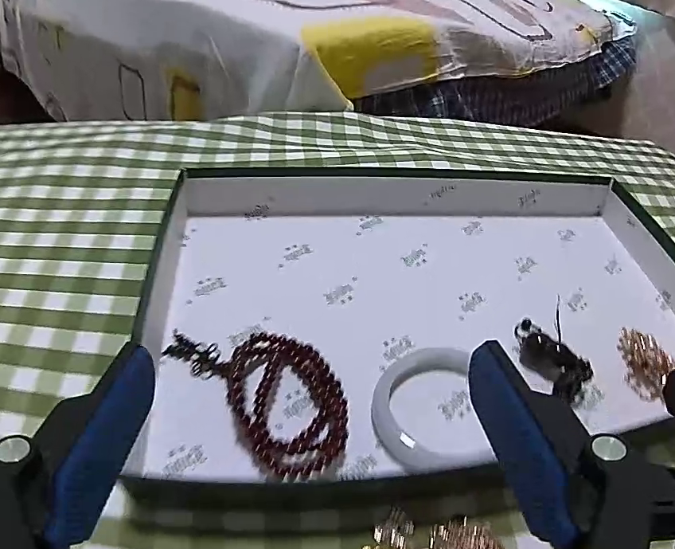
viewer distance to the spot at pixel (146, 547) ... 16 centimetres.
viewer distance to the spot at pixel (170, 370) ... 23 centimetres.
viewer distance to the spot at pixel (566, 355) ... 23 centimetres.
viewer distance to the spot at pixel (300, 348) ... 23 centimetres.
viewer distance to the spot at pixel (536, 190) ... 35 centimetres.
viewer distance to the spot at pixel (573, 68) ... 104 centimetres.
